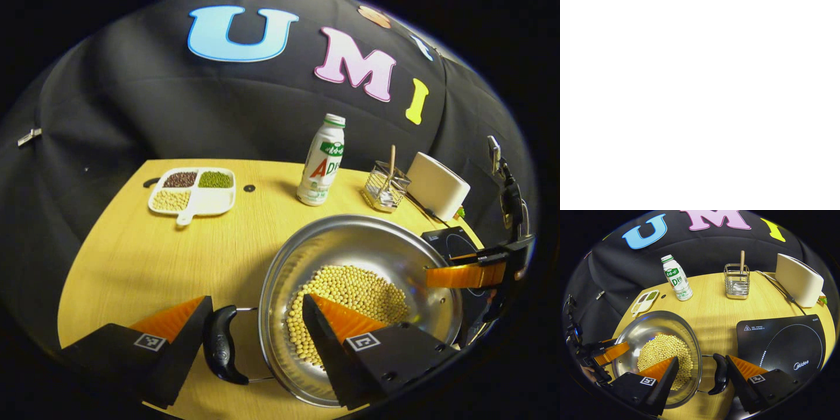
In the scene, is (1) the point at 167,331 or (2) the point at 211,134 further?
(2) the point at 211,134

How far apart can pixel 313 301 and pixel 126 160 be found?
1.948 ft

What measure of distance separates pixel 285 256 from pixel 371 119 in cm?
72.8

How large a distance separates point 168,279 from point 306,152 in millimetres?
585

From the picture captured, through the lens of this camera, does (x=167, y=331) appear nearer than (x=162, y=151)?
Yes

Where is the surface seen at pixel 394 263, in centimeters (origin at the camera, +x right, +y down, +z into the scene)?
(18.7, 9.6, 25.0)

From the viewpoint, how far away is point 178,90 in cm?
34.4

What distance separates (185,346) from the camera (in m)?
0.065

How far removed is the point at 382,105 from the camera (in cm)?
56.5

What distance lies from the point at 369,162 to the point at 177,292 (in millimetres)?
828

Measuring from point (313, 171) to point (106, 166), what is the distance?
1.870ft

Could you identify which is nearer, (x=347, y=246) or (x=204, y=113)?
(x=347, y=246)

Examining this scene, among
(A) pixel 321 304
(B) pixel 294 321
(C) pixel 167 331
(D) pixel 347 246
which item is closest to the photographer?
(C) pixel 167 331

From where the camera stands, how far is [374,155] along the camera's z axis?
0.712 meters

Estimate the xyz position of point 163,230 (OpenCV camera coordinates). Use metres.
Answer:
(-0.179, 0.035, 0.246)

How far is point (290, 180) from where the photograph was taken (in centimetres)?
45.8

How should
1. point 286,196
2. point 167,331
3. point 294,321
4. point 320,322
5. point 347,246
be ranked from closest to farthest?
point 167,331, point 320,322, point 294,321, point 347,246, point 286,196

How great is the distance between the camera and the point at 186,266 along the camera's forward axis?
209mm

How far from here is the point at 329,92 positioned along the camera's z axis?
0.497m

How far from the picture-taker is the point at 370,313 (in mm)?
196

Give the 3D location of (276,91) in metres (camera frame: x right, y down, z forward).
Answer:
(0.001, -0.402, 0.456)

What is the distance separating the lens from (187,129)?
1.419 ft

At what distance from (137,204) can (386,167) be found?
59.8cm
